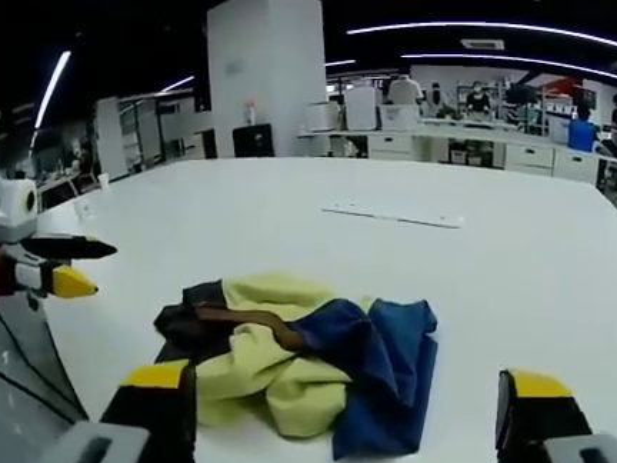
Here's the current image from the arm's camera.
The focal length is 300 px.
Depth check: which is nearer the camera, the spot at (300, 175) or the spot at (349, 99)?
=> It's the spot at (300, 175).
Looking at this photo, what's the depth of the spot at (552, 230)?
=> I'd say 0.43m.
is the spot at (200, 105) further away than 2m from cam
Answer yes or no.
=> yes
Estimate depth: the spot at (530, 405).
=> It's about 0.06m away.
